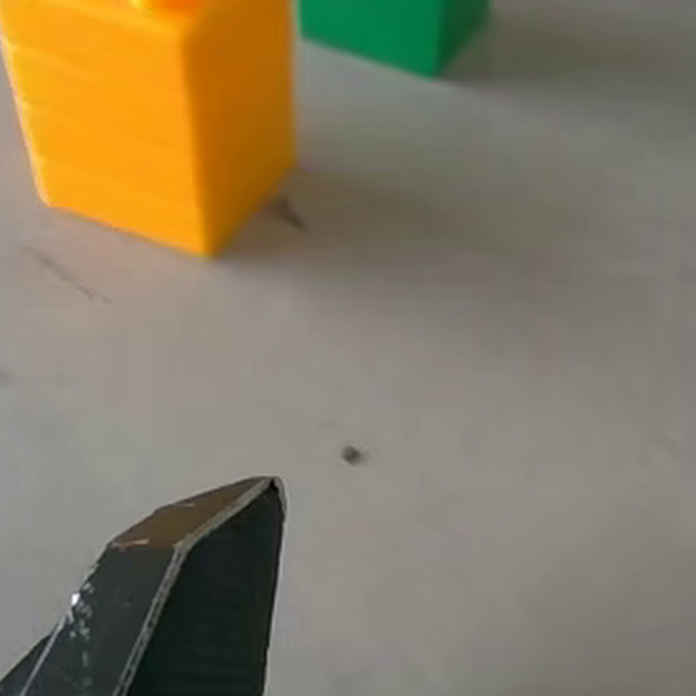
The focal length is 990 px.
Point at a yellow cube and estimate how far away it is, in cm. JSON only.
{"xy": [143, 58], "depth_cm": 14.5}
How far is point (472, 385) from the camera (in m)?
0.156
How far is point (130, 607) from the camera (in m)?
0.070
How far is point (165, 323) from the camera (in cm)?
15.8
